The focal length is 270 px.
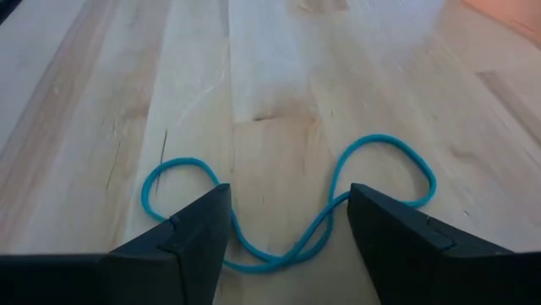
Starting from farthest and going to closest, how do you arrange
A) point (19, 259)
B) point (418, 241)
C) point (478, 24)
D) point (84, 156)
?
point (478, 24) > point (84, 156) > point (418, 241) > point (19, 259)

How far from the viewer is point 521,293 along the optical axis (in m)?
0.041

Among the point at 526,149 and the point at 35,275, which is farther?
the point at 526,149

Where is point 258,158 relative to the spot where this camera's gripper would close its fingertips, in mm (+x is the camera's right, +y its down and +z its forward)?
(-15, -16, 3)

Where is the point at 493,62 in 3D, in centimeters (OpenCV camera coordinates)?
(10.9, -4.4, 13.3)

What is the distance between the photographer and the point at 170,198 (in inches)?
4.13

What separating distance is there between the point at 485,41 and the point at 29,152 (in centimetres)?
23.0

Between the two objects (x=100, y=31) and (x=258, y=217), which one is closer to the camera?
(x=258, y=217)

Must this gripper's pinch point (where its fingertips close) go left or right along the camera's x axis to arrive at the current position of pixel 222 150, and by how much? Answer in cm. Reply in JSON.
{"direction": "left", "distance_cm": 3.0}

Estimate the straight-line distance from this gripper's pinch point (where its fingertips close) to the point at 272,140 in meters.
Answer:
0.026

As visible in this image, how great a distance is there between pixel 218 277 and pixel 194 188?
3.4 centimetres

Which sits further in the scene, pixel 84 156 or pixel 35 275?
pixel 84 156

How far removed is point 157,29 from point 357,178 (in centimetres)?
15.3

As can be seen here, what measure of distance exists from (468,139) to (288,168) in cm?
7.3

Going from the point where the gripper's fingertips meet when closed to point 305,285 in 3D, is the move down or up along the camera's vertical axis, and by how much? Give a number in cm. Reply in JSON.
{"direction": "down", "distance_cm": 2.3}

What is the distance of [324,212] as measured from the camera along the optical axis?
0.318 feet

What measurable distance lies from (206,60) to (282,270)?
11.5 centimetres

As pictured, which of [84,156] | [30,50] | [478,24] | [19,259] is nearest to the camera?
[19,259]

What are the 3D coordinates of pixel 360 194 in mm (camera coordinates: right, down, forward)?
(31, 15, 95)

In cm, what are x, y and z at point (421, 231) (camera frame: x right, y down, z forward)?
(3.8, 2.0, 6.9)

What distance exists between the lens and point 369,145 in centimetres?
11.2

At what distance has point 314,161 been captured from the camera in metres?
0.109

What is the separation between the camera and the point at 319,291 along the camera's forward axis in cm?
8.3

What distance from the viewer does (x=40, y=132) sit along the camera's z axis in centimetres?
13.0

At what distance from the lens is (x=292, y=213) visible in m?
0.098

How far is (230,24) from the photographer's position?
0.552 feet

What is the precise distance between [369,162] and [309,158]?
0.023 meters
